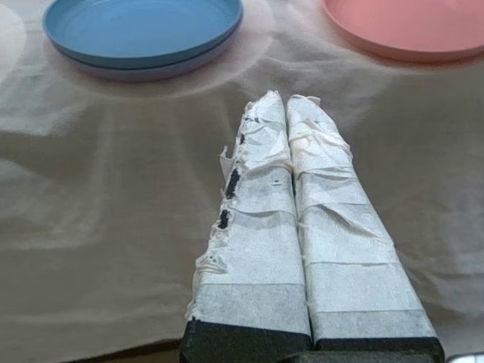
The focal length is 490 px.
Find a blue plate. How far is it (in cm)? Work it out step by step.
Location: (138, 20)
Opposite edges: (46, 31), (242, 9)
Apparent size = √((242 - 46)² + (31 - 9)²) = 197 px
Actual size ≈ 19.3 cm
Depth = focal length · actual size / apparent size = 490 · 19.3 / 197 = 48.0 cm
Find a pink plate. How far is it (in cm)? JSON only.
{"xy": [421, 10], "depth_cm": 52.4}
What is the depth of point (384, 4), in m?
0.539
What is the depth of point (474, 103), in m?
0.465
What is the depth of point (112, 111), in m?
0.429
